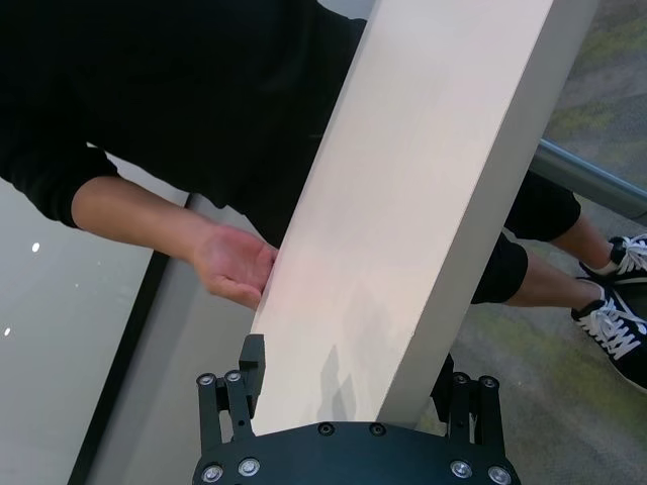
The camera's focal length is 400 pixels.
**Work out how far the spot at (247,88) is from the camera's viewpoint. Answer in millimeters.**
498 millimeters

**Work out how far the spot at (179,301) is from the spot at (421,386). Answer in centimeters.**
132.3 centimeters

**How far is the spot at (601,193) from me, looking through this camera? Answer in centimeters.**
33.7 centimeters

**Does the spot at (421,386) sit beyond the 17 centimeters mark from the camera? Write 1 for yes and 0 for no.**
0

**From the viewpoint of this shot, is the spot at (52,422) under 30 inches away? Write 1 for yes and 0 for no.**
0

